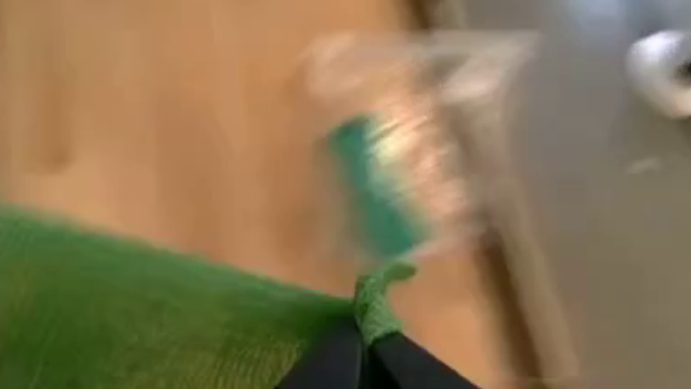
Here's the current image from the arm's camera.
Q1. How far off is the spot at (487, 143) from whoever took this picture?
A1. 22.0 inches

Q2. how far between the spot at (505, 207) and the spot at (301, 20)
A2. 9.9 inches

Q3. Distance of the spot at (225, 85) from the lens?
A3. 19.5 inches

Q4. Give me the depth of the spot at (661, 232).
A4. 52.7 inches

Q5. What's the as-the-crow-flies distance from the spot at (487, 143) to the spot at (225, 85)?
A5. 9.6 inches

